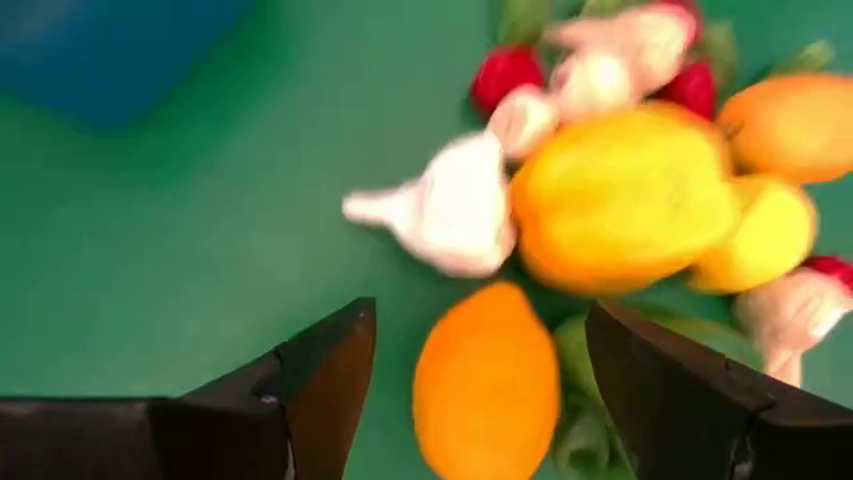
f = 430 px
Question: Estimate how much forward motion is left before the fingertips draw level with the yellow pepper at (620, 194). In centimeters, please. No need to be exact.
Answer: 6 cm

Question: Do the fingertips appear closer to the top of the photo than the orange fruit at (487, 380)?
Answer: yes

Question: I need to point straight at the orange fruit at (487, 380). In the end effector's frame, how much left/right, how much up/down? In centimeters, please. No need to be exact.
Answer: 1 cm to the right, 4 cm down

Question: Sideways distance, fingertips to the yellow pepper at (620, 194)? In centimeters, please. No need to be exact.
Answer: 6 cm to the right

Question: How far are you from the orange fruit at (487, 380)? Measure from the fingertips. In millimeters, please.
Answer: 45 mm

